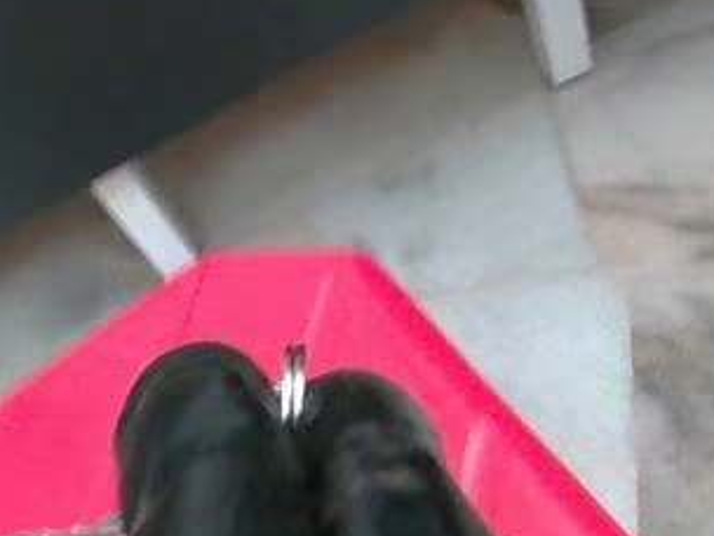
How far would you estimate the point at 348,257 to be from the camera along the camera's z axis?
10.94 inches

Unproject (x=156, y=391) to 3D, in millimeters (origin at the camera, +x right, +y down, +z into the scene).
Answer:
(-18, 11, 85)

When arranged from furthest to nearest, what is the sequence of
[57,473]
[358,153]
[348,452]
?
[358,153], [57,473], [348,452]

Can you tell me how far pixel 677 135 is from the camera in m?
0.827

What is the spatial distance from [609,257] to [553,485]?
1.928 ft

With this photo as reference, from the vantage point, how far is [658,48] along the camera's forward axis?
88.8cm

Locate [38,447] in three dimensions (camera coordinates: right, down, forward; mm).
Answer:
(-91, 51, 262)

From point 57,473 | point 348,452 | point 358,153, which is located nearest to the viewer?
point 348,452

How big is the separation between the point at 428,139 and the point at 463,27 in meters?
0.146

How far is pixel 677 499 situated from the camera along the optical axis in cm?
64.2

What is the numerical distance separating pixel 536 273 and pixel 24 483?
0.579 meters

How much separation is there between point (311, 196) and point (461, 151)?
0.470 ft

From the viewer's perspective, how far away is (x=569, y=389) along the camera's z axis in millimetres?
713

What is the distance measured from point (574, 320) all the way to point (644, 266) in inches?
2.70

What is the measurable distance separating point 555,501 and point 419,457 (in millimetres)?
137

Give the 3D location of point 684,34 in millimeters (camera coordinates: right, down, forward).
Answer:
(283, -202, 888)

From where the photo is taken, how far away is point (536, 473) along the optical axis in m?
0.209

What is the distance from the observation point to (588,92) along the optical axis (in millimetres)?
881

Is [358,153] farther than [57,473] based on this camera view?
Yes

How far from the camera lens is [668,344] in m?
0.712

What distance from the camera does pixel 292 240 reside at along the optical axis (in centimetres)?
88.1
